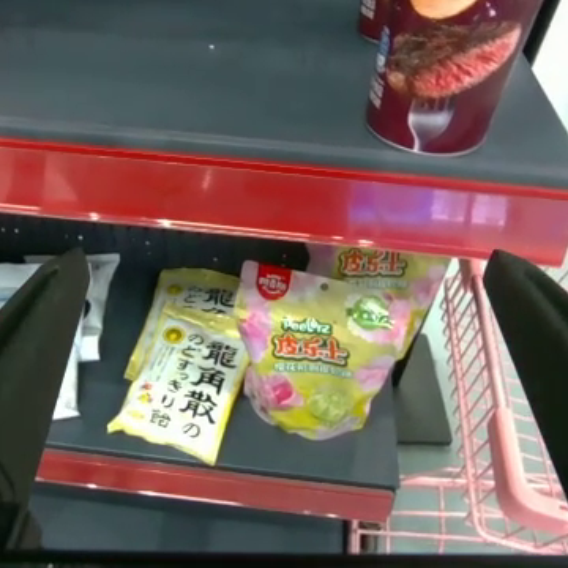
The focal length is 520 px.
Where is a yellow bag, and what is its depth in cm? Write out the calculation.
Location: (185, 387)
Edges: (161, 444), (205, 312)
Apparent size = √((205 - 161)² + (444 - 312)²) = 139 px
Real size ≈ 18.0 cm
Depth = focal length × real size / apparent size = 520 × 18.0 / 139 = 67.3 cm
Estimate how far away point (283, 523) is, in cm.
92.4
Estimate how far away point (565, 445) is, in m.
0.094
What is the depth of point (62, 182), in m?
0.279
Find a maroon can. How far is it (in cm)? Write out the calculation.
Location: (452, 40)
Edges: (377, 54), (505, 82)
Apparent size = √((505 - 377)² + (82 - 54)²) = 131 px
Real size ≈ 6.1 cm
Depth = focal length × real size / apparent size = 520 × 6.1 / 131 = 24.2 cm
